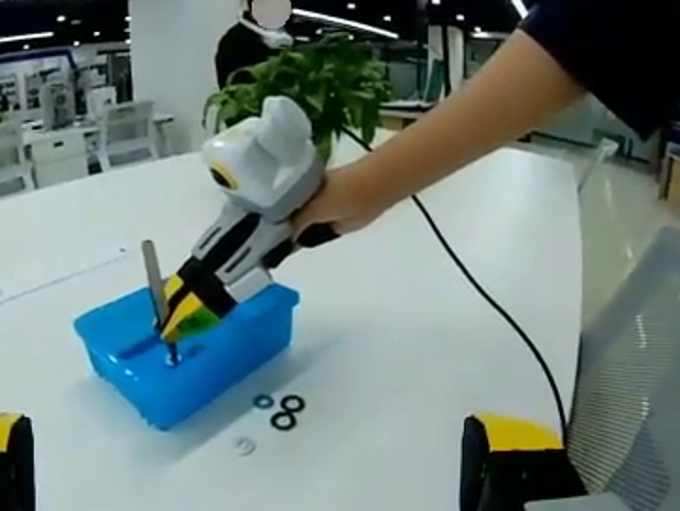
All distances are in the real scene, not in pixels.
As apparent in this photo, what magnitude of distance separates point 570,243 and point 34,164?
110.81 inches

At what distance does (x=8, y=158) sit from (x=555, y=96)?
2.68m

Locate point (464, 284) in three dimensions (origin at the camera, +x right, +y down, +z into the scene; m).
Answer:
(0.164, 0.037, 0.498)

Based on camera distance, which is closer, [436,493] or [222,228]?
[436,493]

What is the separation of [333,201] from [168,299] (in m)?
0.15

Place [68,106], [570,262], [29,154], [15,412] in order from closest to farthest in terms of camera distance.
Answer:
[15,412]
[570,262]
[29,154]
[68,106]

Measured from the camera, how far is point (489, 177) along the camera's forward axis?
1.10 m

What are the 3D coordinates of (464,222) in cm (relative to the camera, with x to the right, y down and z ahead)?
(23.6, -5.9, 71.7)

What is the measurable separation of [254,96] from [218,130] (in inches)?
4.16

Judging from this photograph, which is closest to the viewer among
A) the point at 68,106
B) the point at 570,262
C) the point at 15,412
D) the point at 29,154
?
the point at 15,412

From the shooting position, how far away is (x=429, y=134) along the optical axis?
0.985ft

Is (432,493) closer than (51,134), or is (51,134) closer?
(432,493)

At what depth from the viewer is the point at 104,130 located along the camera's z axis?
2439 millimetres

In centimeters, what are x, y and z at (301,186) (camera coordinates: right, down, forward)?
(-2.8, -5.0, 28.8)

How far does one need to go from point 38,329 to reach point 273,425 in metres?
0.28

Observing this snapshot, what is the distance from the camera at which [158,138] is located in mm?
2824

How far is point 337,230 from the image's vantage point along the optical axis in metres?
0.33

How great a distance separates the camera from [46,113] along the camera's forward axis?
2.62 meters

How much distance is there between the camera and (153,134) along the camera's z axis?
8.965 feet

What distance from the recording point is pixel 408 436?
0.27m

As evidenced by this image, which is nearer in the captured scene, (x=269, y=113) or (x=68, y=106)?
(x=269, y=113)

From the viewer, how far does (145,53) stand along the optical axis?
3.09 metres

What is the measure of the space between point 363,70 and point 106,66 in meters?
5.65
